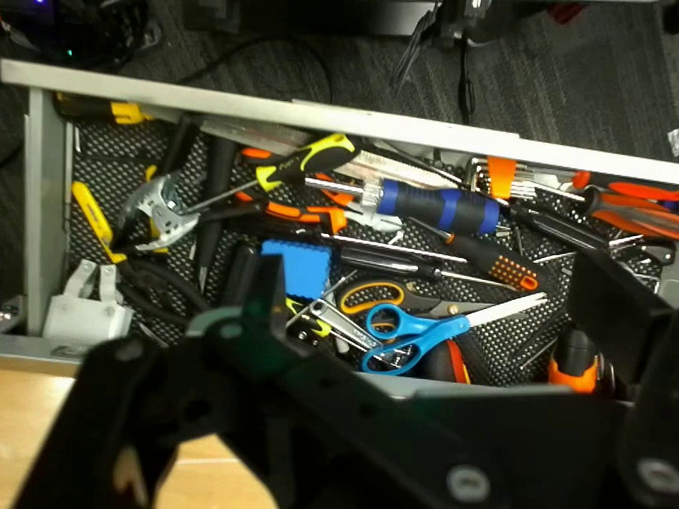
The distance from the camera to the spot at pixel (497, 215) is 52.9 centimetres.
The camera's distance to the blue block near (302, 268) comes out to 51.9 centimetres.
The direct distance between the blue block near (302, 268) and the spot at pixel (430, 382) works out to 17.8 centimetres.
Relative to the camera, the spot at pixel (332, 165) sits at a depth of 49.7 centimetres.
In camera coordinates, the spot at pixel (453, 57) has a depth of 124.3 centimetres.
From the lens, the spot at pixel (430, 382) is about 53.6 centimetres away.
